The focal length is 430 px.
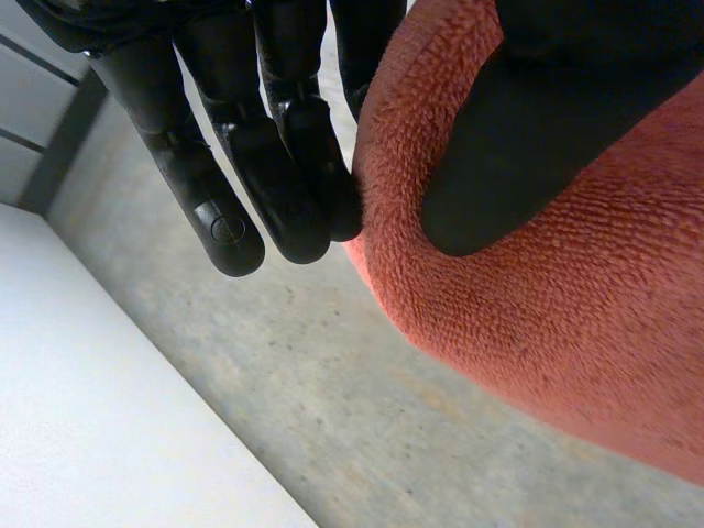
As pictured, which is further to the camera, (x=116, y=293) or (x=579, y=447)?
(x=116, y=293)

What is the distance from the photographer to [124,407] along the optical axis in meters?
0.567

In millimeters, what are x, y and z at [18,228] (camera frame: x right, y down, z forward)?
(-747, -88, 955)

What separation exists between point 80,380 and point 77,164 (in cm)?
79.3

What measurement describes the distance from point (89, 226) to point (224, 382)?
0.601 m

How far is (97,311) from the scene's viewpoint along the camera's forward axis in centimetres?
78.5

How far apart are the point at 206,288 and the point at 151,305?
14.7 centimetres

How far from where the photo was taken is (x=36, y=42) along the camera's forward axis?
1.035 m

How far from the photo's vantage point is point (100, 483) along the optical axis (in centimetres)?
43.3

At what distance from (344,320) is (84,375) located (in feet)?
1.195

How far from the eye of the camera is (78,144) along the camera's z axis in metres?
1.130

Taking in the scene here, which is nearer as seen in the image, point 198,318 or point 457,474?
point 457,474

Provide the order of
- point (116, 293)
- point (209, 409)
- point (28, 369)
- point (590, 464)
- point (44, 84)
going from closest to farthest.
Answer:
point (590, 464)
point (28, 369)
point (209, 409)
point (116, 293)
point (44, 84)

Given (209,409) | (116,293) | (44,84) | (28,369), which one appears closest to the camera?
(28,369)

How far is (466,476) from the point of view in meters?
0.477

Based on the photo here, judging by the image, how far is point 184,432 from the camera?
589mm

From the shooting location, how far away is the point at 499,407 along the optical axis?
1.563 ft

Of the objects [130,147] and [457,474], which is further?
[130,147]

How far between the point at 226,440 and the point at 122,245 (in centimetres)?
53.0

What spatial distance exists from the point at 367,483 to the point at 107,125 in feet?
3.527

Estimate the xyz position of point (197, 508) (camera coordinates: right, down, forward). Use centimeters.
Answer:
(-17.4, 26.9, 47.8)

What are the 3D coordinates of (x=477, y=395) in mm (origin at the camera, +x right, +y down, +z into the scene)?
(143, 146, 492)

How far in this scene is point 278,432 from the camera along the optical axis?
61.4 cm
